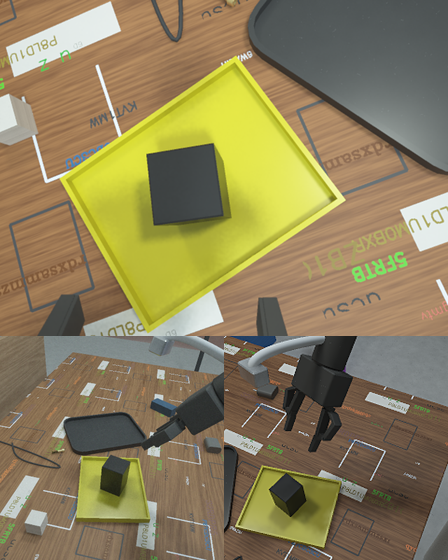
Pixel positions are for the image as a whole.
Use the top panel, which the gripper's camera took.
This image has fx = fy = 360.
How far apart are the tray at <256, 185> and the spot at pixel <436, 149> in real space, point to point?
They're about 14 centimetres apart.
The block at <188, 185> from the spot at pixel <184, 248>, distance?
Around 8 centimetres, point to point.
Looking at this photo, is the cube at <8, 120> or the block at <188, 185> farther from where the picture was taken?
The cube sits farther back.
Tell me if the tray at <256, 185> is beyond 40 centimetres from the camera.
Nope
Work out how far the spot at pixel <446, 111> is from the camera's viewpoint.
28 centimetres, roughly.
